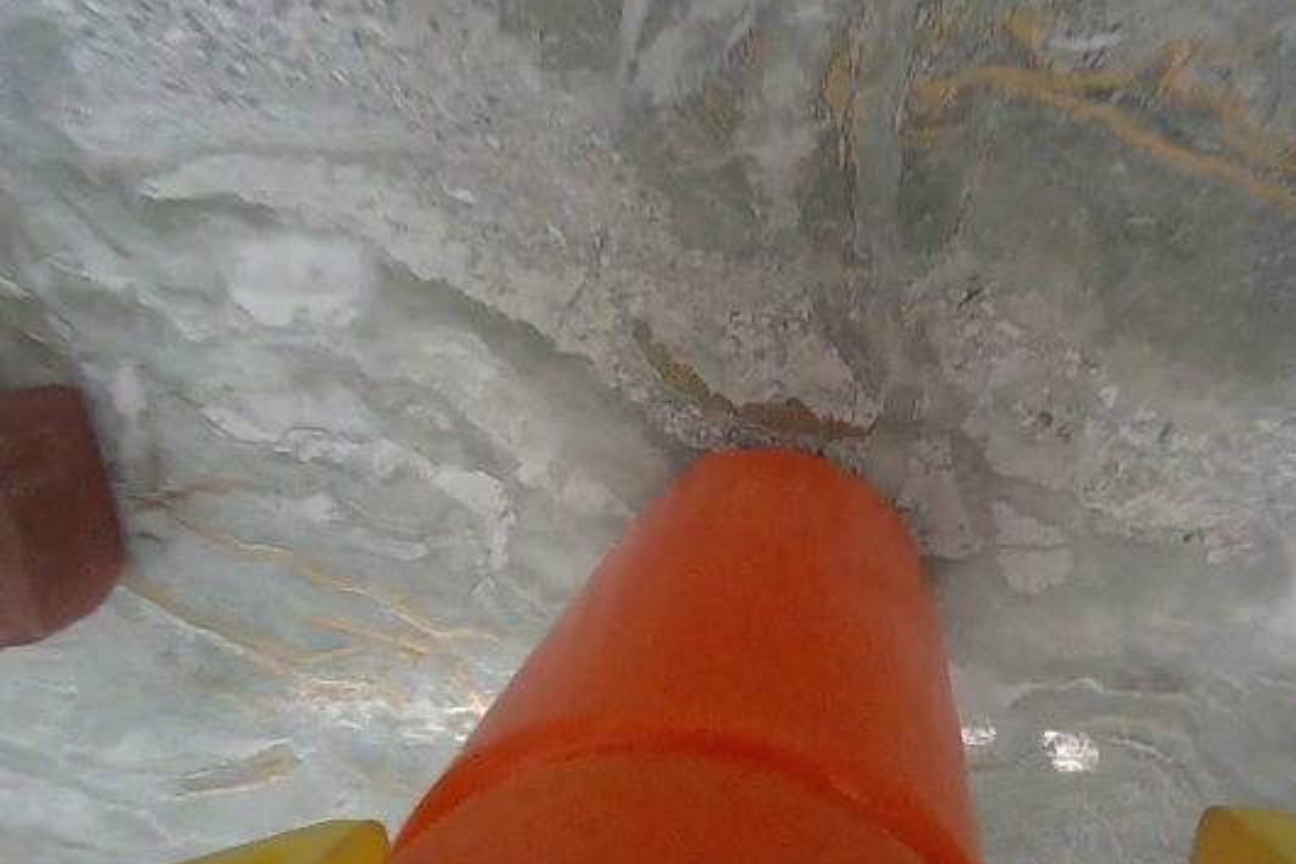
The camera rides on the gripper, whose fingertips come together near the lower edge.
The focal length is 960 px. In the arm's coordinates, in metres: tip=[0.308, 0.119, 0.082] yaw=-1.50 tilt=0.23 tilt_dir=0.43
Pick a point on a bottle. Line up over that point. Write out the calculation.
Bottle: pixel (735, 745)
Going straight down, the gripper lands at: (825, 617)
Offset right in the image ≈ -0.004 m
Offset up in the image ≈ 0.021 m (measured in the arm's xy plane; from this camera angle, the point appears below the landing spot)
Image right, in the arm's axes = (cos(yaw), sin(yaw)) = (cos(-1.50), sin(-1.50)) = (0.071, -0.997)
Image up, in the arm's axes = (-sin(yaw), cos(yaw)) = (0.997, 0.071)
Move = offset right × image right + offset up × image up = -0.004 × (0.071, -0.997) + 0.021 × (0.997, 0.071) = (0.021, 0.005) m
Target = tip + move = (0.308, 0.119) + (0.021, 0.005) = (0.329, 0.124) m
Distance to move = √(0.021² + 0.005²) = 0.022 m
Lined up to begin with (within 0.02 m)? 0.022 ≥ 0.02, so no
